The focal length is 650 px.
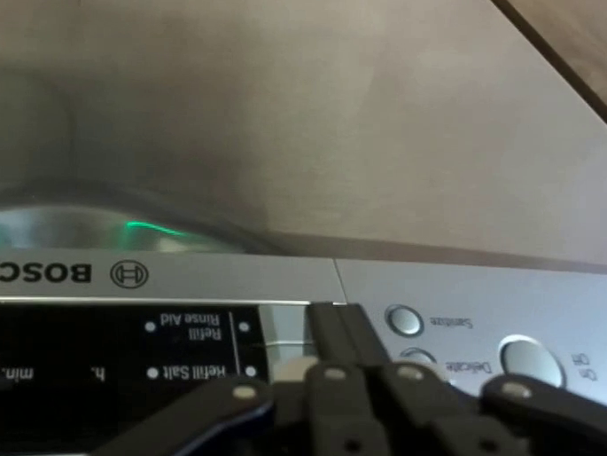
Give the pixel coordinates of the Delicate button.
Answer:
[420,354]

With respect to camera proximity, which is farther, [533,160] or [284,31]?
[284,31]

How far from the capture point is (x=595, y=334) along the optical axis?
0.795 feet

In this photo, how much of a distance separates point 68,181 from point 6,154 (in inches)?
1.08

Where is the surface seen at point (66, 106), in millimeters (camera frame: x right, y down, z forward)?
(-102, -52, 273)

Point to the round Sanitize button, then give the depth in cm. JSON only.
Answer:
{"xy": [405, 320], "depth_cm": 21.7}

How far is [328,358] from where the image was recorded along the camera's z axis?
13.6 centimetres

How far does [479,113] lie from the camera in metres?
0.361

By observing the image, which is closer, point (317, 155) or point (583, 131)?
point (317, 155)

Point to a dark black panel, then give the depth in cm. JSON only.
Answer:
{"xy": [40, 383], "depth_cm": 16.6}

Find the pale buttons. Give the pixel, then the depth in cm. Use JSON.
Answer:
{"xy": [284, 325], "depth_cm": 20.2}

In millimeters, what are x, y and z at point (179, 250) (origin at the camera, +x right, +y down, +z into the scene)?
(-44, 8, 228)

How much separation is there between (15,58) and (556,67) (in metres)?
0.323

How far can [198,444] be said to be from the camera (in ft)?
0.333

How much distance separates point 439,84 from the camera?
37.4 cm

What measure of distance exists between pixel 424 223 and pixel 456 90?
12.5cm

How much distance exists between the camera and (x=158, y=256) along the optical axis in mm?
204

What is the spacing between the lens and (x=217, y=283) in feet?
0.671

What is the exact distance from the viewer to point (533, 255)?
0.922 ft

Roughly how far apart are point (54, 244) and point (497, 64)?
0.981ft

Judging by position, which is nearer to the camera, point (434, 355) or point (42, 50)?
point (434, 355)
